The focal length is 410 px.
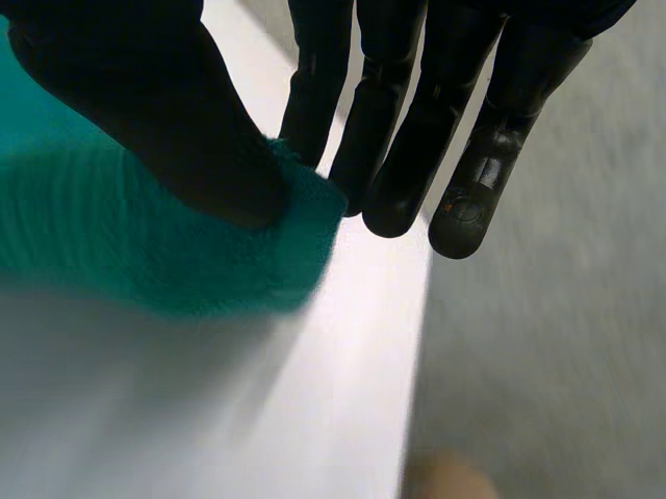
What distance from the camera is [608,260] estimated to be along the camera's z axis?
0.591 meters

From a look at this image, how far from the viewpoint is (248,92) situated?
0.446 metres

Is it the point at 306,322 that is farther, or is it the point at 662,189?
the point at 662,189

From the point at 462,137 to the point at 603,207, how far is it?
0.709ft

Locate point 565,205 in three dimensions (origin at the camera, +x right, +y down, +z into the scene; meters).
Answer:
(0.333, -0.058, 0.575)

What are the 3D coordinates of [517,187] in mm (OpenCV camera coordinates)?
(268, -83, 582)

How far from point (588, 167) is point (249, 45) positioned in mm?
474

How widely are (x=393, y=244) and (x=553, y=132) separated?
27.2cm

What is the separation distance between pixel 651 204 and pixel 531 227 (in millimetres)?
149

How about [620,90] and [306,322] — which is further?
[620,90]

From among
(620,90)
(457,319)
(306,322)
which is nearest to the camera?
(306,322)

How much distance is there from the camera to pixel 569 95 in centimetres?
51.3

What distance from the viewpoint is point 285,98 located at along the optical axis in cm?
51.0

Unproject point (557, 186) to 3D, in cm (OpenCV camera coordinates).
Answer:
(31.7, -8.3, 56.6)

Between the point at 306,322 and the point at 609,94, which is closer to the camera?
the point at 306,322

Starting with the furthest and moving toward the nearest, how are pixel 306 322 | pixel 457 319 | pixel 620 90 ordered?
pixel 457 319 > pixel 620 90 > pixel 306 322

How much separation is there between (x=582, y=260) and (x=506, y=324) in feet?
0.524

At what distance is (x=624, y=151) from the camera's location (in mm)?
524

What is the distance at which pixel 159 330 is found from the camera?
20.9 centimetres

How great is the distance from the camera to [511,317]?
67.8 centimetres

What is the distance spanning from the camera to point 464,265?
0.661m

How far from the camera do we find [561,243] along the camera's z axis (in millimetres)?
601
